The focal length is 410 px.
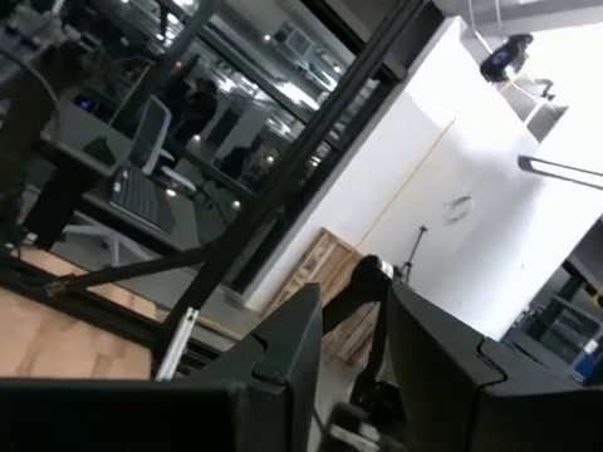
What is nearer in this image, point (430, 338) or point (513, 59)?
point (430, 338)

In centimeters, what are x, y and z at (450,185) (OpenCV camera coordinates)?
(125.8, -34.4, 338.7)

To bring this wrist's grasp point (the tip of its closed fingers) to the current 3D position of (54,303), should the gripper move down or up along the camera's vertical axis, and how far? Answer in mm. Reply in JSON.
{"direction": "down", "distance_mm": 111}

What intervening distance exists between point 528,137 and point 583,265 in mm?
2090

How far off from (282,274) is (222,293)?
57.3 centimetres

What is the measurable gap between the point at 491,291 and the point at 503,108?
4.966 ft

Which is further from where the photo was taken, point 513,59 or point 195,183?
point 195,183

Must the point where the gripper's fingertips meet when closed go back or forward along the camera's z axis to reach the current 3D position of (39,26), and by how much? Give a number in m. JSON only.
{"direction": "forward", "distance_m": 0.361}

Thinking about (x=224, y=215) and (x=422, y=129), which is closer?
(x=422, y=129)

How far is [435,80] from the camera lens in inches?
130.53

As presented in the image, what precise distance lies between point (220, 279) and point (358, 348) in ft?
11.470

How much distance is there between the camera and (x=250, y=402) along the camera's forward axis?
3.7cm

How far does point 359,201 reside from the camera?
11.366 feet

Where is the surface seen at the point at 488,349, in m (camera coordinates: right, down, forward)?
(0.032, 0.021, 0.068)

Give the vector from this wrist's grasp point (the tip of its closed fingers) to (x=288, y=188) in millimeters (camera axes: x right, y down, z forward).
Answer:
(-38, -88, 645)

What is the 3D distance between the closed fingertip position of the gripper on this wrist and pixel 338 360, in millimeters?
4120

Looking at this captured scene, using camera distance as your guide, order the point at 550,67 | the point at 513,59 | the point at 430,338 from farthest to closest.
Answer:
1. the point at 550,67
2. the point at 513,59
3. the point at 430,338

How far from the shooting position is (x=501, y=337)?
3.231 metres

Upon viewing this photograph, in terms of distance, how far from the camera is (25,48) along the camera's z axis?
0.446m

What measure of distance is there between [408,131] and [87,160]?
2791mm

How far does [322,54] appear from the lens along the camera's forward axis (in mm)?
3481

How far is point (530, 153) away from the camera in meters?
3.279

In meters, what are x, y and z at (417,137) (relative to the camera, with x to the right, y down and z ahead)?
(0.970, -0.737, 3.359)

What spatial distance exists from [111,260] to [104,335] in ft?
7.589

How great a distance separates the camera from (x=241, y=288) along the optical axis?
376.8 centimetres

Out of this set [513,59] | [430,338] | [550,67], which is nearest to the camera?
[430,338]

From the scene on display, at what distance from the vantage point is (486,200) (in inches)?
132.57
